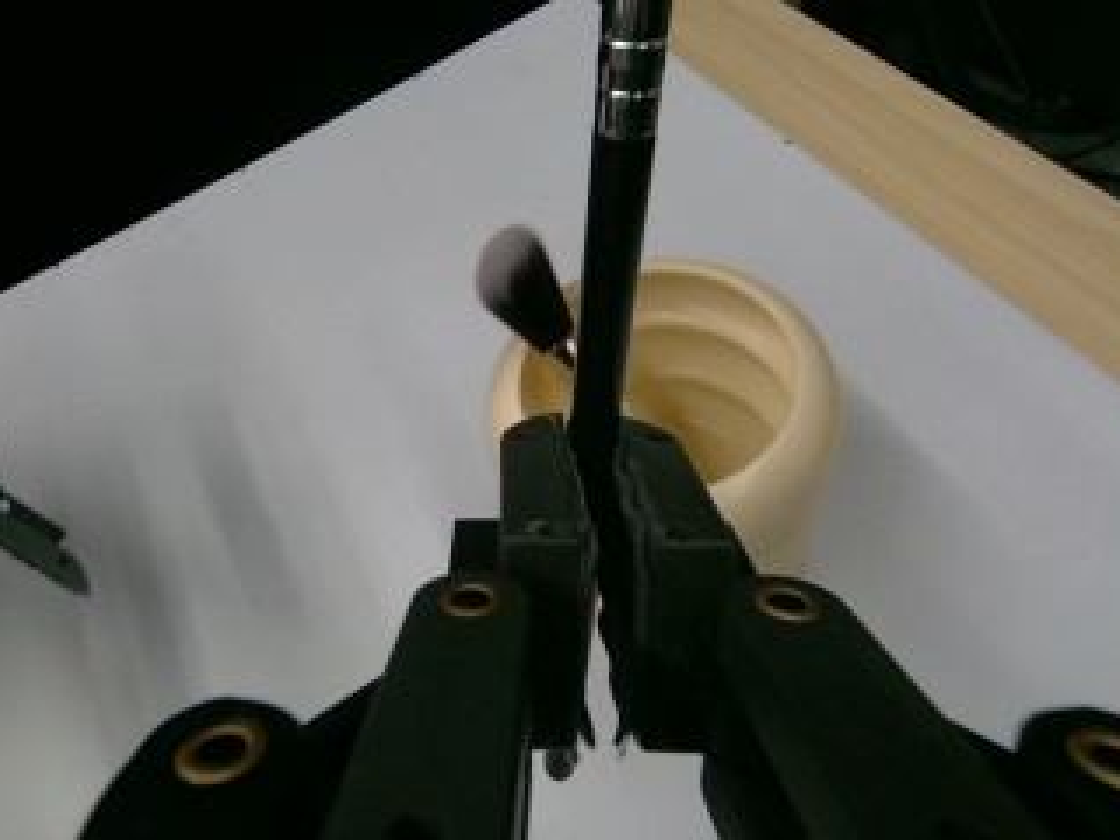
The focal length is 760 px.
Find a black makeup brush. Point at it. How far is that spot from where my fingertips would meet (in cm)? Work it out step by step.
Where the fingertips would meet: at (566, 464), depth ≈ 11.2 cm
Black makeup brush: at (519, 288), depth ≈ 21.4 cm
Forward = object depth − fingertip depth = 21.4 − 11.2 = 10.2 cm
Right of the fingertips ≈ -0.5 cm
Down from the fingertips ≈ -4.3 cm
Total distance = √(forward² + right² + down²) = √(10.2² + (-0.5)² + (-4.3)²) = 11.1 cm
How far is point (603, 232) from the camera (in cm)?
8.2
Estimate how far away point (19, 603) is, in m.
0.34
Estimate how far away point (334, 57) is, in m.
0.52
